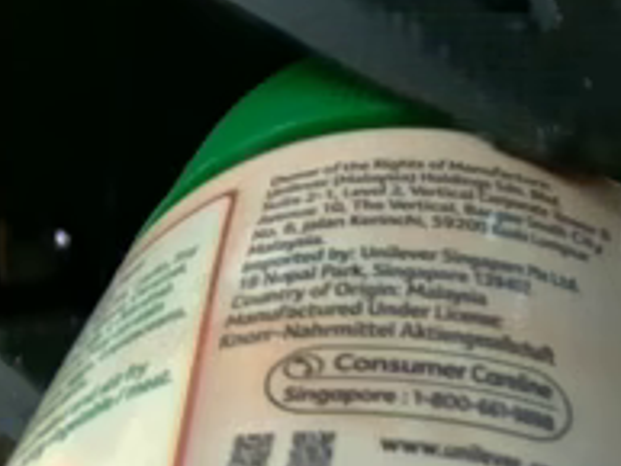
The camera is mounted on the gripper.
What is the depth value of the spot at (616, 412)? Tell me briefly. That's 6.4 cm.
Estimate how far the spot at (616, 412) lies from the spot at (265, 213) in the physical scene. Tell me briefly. Roughly 3.0 cm in a straight line.
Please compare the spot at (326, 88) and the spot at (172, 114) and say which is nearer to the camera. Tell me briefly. The spot at (326, 88) is nearer the lens.
